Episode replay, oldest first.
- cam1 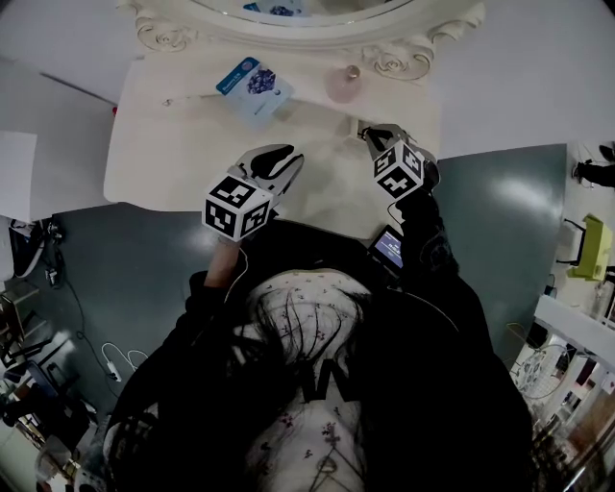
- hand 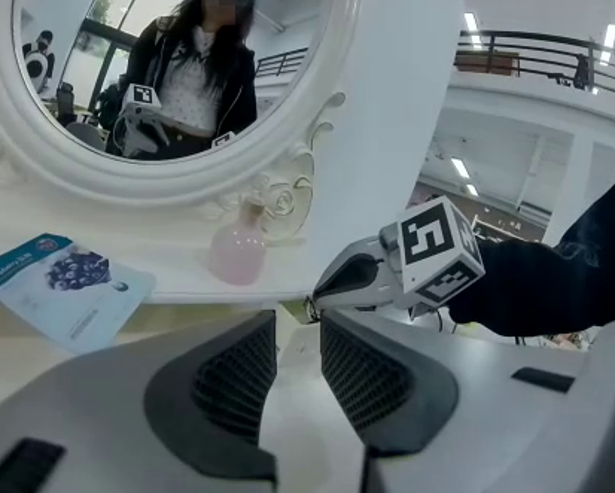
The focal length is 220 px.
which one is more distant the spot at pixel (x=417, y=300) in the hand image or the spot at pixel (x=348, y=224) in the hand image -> the spot at pixel (x=348, y=224) in the hand image
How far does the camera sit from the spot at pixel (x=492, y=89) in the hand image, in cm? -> The camera is 153.6 cm from the spot at pixel (x=492, y=89) in the hand image.
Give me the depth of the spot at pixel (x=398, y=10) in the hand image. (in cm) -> About 33.5 cm.
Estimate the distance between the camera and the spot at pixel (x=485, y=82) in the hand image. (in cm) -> Looks like 155.4 cm.
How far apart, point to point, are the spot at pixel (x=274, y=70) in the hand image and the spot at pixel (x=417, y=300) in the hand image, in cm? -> About 37.7 cm.
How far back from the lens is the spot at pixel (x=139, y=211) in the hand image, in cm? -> I'd estimate 24.5 cm.
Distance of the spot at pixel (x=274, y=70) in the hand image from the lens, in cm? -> 28.6 cm from the camera.
